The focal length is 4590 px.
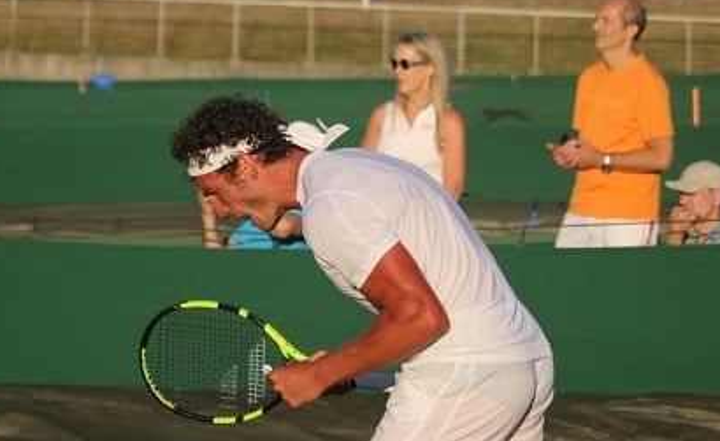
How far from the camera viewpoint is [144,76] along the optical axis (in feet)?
198

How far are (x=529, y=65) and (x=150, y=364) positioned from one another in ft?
137

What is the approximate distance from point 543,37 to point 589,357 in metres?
39.3

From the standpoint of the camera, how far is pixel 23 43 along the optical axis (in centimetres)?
6285

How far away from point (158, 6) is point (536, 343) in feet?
171

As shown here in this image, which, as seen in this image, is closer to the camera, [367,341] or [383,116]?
[367,341]

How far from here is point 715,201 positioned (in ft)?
65.4

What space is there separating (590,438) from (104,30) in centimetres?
4487

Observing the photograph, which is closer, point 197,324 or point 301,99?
point 197,324

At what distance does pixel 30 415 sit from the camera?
18.3 metres

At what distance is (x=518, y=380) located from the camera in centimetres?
1081

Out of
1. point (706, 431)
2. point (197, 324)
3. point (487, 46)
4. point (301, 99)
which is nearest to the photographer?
point (197, 324)

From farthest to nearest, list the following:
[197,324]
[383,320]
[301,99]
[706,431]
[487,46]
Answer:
[487,46], [301,99], [706,431], [197,324], [383,320]

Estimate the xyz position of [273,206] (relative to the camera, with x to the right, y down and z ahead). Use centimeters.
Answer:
(-20, -3, 1073)

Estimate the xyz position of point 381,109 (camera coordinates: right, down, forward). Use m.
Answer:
(0.09, -0.47, 19.39)

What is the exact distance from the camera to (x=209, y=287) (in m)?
18.3

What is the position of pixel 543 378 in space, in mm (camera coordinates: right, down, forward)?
(439, 378, 11002)

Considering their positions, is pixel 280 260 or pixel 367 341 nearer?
pixel 367 341

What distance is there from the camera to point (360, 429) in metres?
18.0

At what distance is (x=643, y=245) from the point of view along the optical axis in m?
18.5

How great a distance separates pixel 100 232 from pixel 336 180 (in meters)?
17.8

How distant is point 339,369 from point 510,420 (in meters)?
0.58

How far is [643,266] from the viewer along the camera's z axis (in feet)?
59.1
